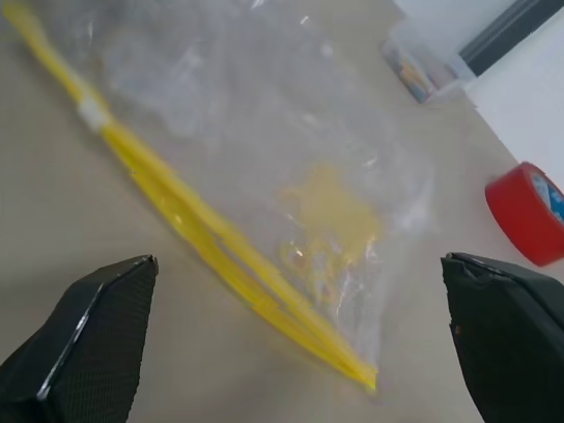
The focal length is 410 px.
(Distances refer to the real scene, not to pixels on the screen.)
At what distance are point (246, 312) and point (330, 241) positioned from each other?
0.082 m

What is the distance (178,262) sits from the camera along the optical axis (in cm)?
17.5

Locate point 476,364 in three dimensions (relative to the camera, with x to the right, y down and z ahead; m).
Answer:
(0.039, 0.031, 0.082)

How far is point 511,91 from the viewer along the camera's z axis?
826 millimetres

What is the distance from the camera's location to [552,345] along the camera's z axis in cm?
6.2

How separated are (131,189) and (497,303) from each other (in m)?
0.151

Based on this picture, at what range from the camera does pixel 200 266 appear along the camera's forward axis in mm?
181

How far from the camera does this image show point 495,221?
457 millimetres

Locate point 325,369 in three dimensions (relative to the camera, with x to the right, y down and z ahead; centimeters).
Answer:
(2.1, 7.6, 19.4)

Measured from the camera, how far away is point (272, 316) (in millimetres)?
192

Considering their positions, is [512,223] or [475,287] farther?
[512,223]

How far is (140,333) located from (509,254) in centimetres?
43.1

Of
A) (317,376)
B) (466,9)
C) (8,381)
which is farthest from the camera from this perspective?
(466,9)

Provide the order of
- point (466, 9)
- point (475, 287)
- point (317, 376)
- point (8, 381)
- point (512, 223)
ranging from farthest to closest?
point (466, 9) → point (512, 223) → point (317, 376) → point (475, 287) → point (8, 381)

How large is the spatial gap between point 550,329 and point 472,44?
93.0 cm

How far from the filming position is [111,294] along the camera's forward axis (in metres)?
0.073

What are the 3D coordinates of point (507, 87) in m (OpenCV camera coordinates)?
(0.445, -0.245, 0.829)

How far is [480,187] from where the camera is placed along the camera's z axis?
0.483 m

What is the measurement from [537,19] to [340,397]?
2.772 ft

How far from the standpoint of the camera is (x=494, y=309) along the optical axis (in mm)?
76
